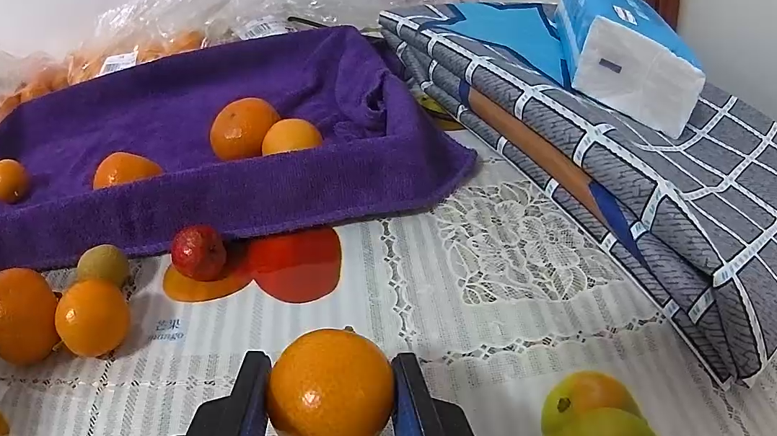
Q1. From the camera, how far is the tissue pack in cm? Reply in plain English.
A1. I'd estimate 20.1 cm.

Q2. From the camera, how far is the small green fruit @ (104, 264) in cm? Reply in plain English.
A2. I'd estimate 18.1 cm.

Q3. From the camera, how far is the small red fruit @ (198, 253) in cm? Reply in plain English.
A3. I'd estimate 18.5 cm.

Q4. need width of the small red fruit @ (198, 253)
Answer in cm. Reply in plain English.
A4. 2.4 cm or so.

